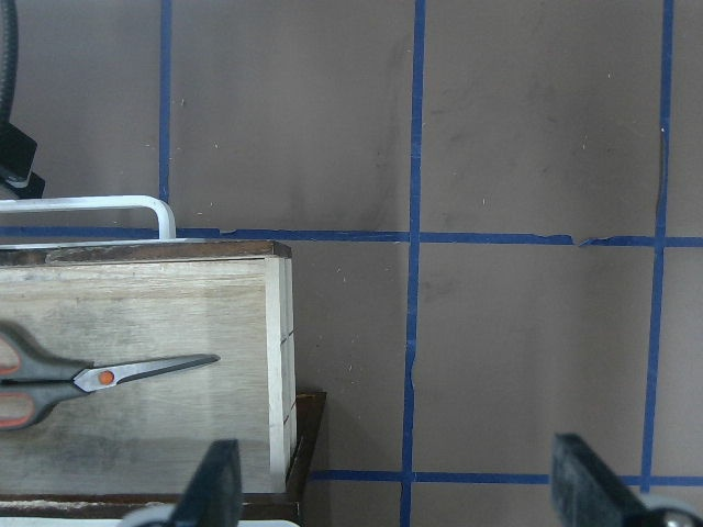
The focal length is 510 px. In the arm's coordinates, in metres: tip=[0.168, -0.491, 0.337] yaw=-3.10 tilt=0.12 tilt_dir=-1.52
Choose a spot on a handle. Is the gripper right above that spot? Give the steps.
Handle: at (28, 403)
Where the gripper would land: (370, 327)
Offset right in the picture ≈ -0.251 m
Offset up in the picture ≈ -0.036 m
Picture right, in the arm's axes = (cos(yaw), sin(yaw)) = (cos(-3.10), sin(-3.10)) = (-0.999, -0.042)
Picture up, in the arm's axes = (-sin(yaw), cos(yaw)) = (0.042, -0.999)
Move = offset right * picture right + offset up * picture up = -0.251 * (-0.999, -0.042) + (-0.036) * (0.042, -0.999) = (0.249, 0.047) m
New position = tip + move = (0.168, -0.491) + (0.249, 0.047) = (0.417, -0.444) m
Length of the move = sqrt(0.249^2 + 0.047^2) = 0.253 m
Lined up (within 0.02 m)? 0.253 >= 0.02, so no
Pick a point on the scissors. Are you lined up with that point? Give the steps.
Scissors: at (37, 379)
Where the gripper would land: (370, 327)
Offset right in the picture ≈ -0.248 m
Offset up in the picture ≈ -0.020 m
Picture right, in the arm's axes = (cos(yaw), sin(yaw)) = (cos(-3.10), sin(-3.10)) = (-0.999, -0.042)
Picture up, in the arm's axes = (-sin(yaw), cos(yaw)) = (0.042, -0.999)
Move = offset right * picture right + offset up * picture up = -0.248 * (-0.999, -0.042) + (-0.020) * (0.042, -0.999) = (0.247, 0.030) m
New position = tip + move = (0.168, -0.491) + (0.247, 0.030) = (0.415, -0.461) m
Length of the move = sqrt(0.247^2 + 0.030^2) = 0.249 m
Lined up (within 0.02 m)? 0.249 >= 0.02, so no
